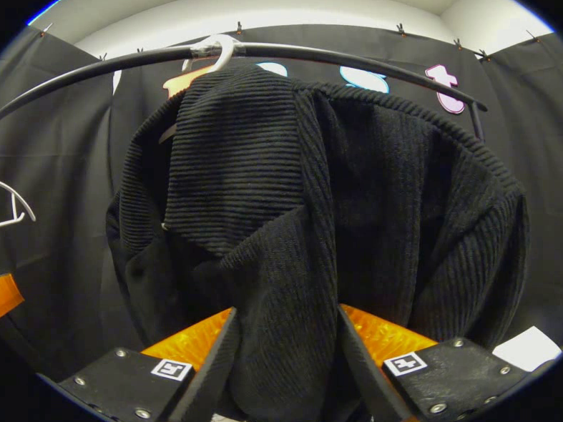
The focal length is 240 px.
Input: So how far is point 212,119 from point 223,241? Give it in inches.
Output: 3.4 inches
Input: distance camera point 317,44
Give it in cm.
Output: 76.9 centimeters
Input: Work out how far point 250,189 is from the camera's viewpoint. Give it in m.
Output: 0.124 meters
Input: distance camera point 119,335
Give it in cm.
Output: 80.5 centimeters
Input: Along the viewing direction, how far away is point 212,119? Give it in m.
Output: 0.128 meters
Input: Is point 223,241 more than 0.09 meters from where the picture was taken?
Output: yes
